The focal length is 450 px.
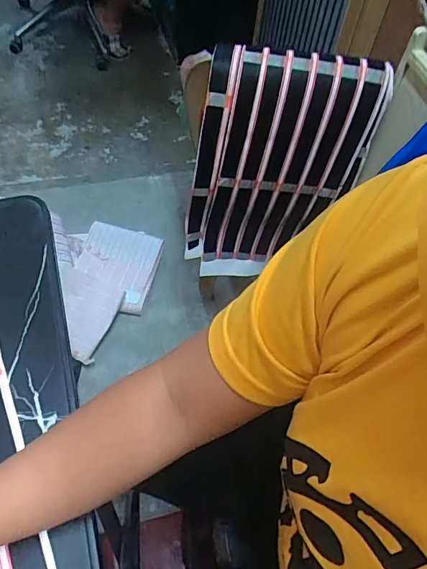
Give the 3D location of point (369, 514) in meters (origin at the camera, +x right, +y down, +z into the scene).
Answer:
(0.091, 0.135, 0.262)

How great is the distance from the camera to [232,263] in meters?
0.935

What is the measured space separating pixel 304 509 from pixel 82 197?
4.429 ft

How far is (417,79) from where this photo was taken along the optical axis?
0.675m

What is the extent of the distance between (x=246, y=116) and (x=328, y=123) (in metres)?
0.130

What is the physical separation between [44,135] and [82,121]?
0.155m

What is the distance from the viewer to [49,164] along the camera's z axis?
63.50 inches

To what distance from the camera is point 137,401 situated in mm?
375

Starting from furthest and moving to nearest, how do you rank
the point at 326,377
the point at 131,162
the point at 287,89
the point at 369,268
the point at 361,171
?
1. the point at 131,162
2. the point at 361,171
3. the point at 287,89
4. the point at 326,377
5. the point at 369,268

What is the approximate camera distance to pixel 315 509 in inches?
11.82

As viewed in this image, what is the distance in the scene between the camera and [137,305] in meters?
1.263

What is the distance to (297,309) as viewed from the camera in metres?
0.295

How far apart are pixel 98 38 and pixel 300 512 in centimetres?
218.1

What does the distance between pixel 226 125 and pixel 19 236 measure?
0.347 m

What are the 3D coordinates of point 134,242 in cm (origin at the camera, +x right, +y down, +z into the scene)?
(-23.7, -12.6, 133.8)

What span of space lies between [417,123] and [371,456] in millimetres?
647

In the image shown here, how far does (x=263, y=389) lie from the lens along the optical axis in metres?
0.335

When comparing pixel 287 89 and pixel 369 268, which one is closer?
pixel 369 268

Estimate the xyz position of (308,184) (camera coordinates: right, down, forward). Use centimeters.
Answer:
(16.3, -17.1, 76.9)

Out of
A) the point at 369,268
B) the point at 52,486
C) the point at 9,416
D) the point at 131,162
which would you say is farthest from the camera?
the point at 131,162

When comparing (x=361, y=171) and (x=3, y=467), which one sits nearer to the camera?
(x=3, y=467)

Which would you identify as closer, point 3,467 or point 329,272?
point 329,272

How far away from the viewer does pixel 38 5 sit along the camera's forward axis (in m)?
2.317
